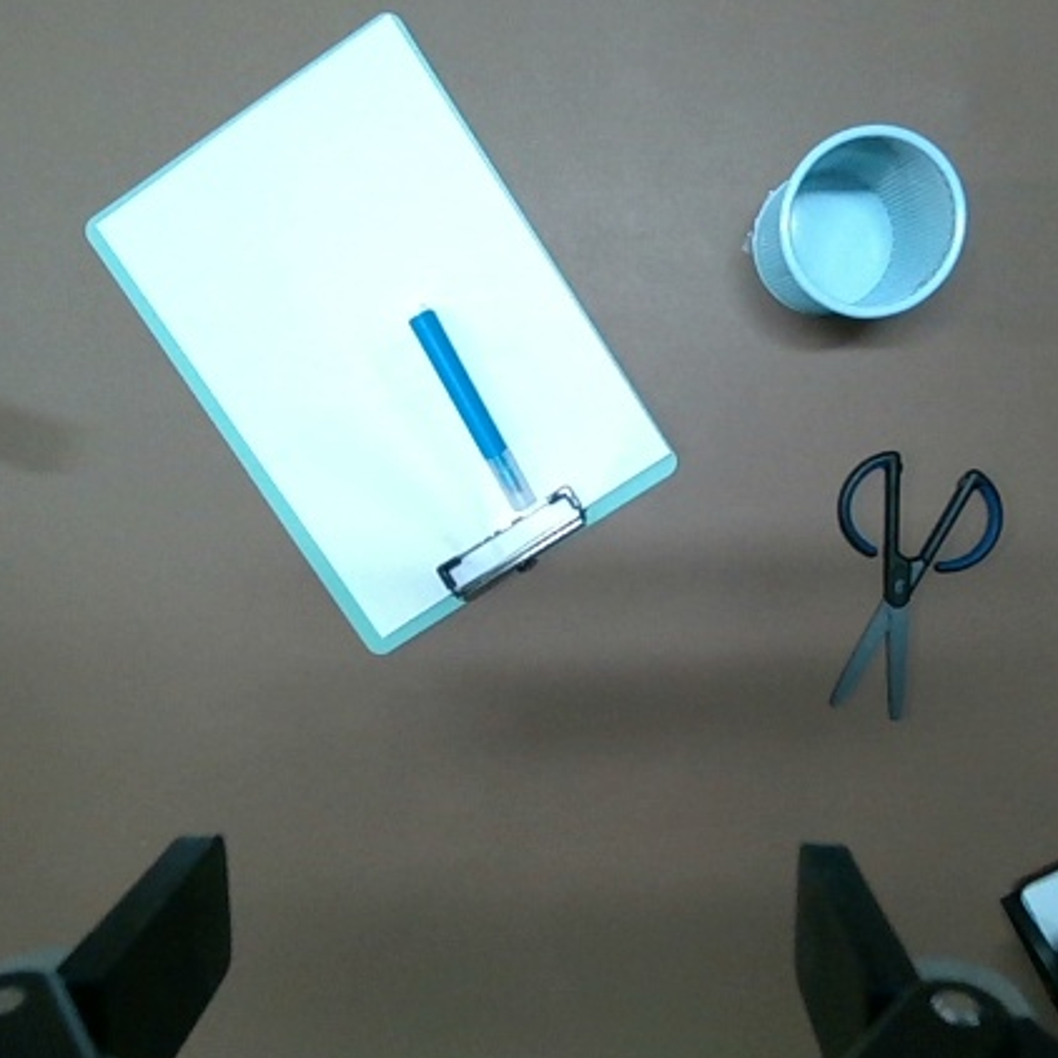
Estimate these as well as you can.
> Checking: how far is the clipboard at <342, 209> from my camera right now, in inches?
22.1 in
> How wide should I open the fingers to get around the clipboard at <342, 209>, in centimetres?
22.0 cm
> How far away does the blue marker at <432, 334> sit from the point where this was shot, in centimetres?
55.4 cm
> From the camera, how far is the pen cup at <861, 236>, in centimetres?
55.1 cm
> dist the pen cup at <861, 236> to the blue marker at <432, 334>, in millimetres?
250 mm
